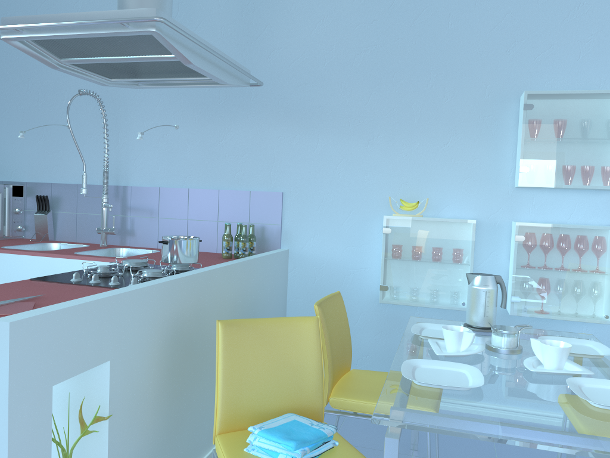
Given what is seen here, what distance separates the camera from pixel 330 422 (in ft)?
8.51

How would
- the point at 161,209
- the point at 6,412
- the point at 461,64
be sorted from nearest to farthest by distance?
the point at 6,412 < the point at 461,64 < the point at 161,209

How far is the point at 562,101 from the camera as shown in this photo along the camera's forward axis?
2.45 meters

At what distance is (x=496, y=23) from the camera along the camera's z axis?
266cm

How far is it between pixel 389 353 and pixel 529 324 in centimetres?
73

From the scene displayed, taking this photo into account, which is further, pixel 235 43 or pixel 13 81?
pixel 13 81

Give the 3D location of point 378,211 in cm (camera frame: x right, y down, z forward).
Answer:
(40, -10, 286)

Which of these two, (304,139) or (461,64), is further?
(304,139)

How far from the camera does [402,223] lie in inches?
105

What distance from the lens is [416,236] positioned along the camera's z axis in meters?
2.65

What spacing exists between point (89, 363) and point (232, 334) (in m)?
0.43

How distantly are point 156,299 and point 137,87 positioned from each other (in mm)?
1277

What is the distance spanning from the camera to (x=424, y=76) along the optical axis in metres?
2.76

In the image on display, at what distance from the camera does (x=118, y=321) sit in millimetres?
1477

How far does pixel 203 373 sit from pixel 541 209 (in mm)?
1809

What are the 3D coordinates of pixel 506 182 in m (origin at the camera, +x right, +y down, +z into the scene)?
(1.02, -0.24, 2.68)

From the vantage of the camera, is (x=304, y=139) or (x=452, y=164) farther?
(x=304, y=139)

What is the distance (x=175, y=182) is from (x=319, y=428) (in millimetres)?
2057

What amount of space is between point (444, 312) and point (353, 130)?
3.58 ft

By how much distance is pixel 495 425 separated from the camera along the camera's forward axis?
120cm

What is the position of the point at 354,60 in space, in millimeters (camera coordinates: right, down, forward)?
(269, -911, 2860)

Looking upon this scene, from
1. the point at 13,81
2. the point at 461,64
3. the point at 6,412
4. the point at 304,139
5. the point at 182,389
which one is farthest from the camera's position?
the point at 13,81

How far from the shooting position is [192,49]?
72.5 inches
